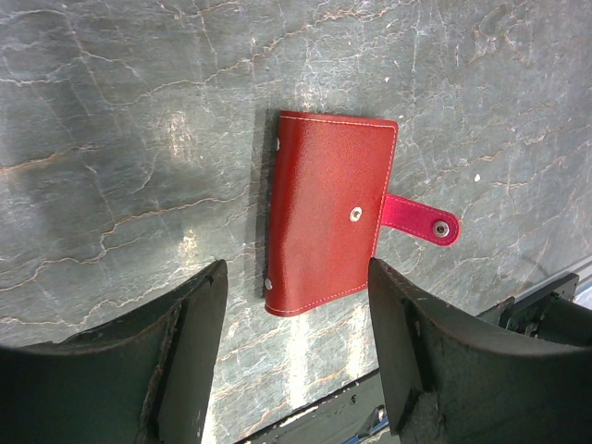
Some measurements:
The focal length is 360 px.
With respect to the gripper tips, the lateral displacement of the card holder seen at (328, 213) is 1.6 cm right.
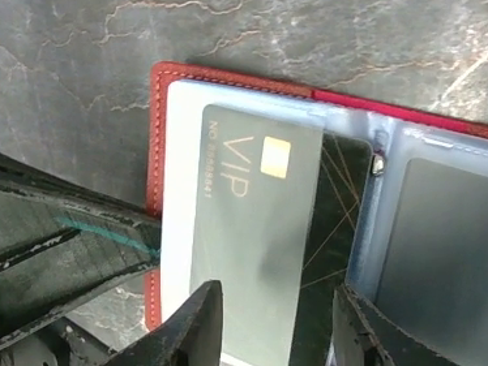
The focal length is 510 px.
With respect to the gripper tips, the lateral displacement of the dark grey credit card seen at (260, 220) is 0.5 cm left.
